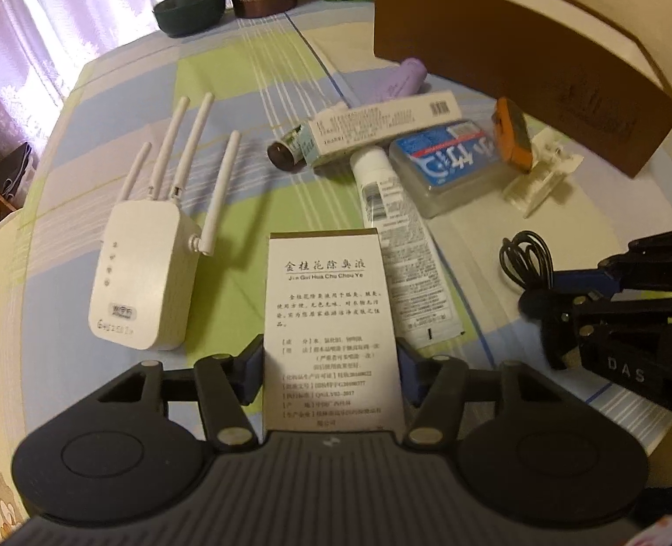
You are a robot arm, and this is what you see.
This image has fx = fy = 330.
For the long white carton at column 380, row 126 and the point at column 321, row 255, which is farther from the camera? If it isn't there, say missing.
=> The long white carton at column 380, row 126
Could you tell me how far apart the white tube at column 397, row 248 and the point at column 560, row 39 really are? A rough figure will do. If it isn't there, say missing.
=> Approx. 25 centimeters
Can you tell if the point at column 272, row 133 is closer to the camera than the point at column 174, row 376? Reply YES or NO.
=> NO
